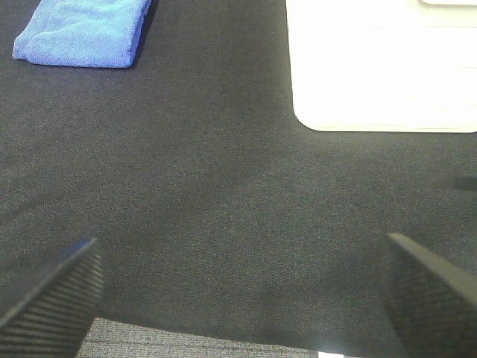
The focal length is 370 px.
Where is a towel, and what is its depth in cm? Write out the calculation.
Position in the image: (68, 33)
Endpoints: (21, 33), (140, 33)
Size in the image = 140 - 21 = 119 px
Physical size ≈ 16.0 cm
Depth = focal length · physical size / size in the image = 370 · 16.0 / 119 = 49.7 cm
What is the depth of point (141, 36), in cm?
52.3
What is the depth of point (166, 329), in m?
0.311
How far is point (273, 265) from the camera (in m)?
0.338
